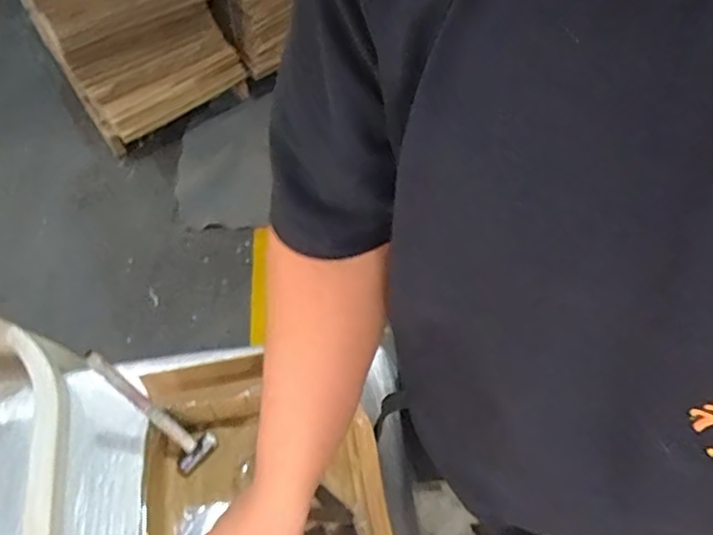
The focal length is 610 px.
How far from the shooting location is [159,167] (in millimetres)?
1982

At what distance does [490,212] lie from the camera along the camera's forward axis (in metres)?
0.266

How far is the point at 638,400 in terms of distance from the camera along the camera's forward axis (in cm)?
26.8

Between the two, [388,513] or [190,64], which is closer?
[388,513]

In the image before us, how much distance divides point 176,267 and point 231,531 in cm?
139.2

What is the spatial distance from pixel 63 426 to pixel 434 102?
0.698 m

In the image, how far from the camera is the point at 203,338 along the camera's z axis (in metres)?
1.664

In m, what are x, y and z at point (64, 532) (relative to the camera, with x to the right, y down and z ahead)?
(-0.325, 0.294, 0.674)

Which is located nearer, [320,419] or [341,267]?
[341,267]

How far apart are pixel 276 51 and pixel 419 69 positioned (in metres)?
1.832

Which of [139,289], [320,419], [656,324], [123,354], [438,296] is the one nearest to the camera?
[656,324]

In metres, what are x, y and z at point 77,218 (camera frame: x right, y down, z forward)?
(-0.870, -0.151, 1.891)

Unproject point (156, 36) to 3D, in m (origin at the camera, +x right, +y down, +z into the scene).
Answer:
(-0.585, -0.675, 1.772)

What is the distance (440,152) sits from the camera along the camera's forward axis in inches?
10.67

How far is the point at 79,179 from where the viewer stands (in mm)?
1980

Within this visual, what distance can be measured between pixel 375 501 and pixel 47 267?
4.833 feet

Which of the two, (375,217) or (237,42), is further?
(237,42)

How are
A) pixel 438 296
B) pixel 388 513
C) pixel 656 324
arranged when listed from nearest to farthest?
pixel 656 324 < pixel 438 296 < pixel 388 513

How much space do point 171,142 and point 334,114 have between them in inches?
71.28

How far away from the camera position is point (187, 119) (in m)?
2.025

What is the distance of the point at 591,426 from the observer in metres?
0.307

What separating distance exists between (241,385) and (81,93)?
5.445 ft

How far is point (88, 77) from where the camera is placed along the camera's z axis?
1.752 meters
